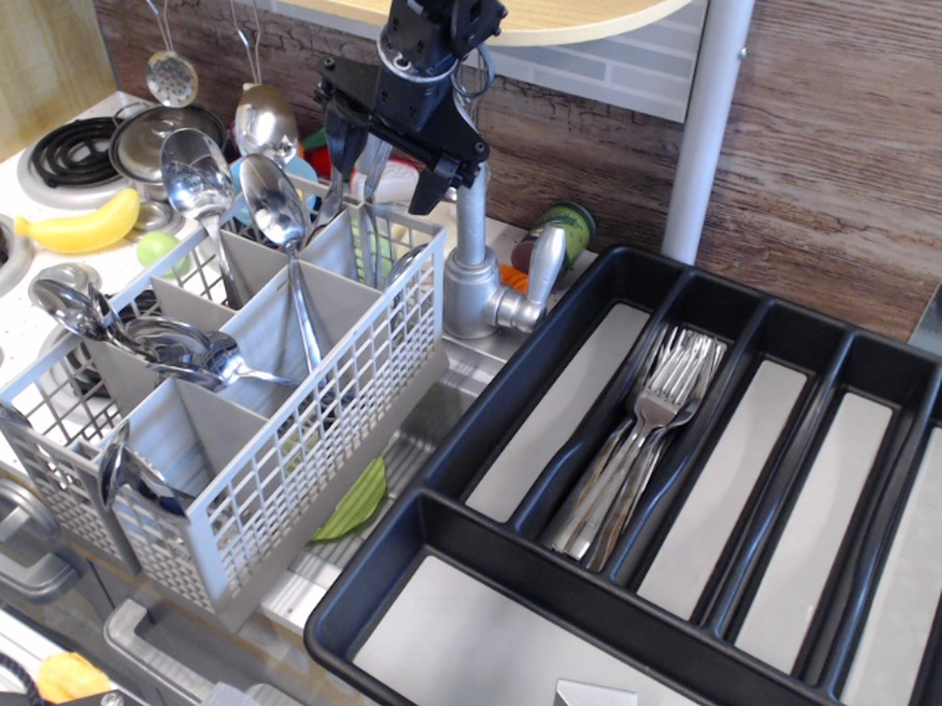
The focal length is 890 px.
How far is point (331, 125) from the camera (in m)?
0.494
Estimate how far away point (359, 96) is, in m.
0.473
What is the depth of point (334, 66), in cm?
47.8
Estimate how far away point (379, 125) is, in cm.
49.1
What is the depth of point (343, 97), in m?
0.484
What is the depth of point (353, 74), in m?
0.479
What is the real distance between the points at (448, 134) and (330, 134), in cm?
7.1
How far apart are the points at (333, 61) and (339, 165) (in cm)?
6.4
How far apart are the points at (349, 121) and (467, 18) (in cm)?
11.2
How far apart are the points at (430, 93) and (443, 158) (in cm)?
4.8
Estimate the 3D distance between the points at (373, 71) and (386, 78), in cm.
3.8
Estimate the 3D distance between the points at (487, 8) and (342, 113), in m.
0.112
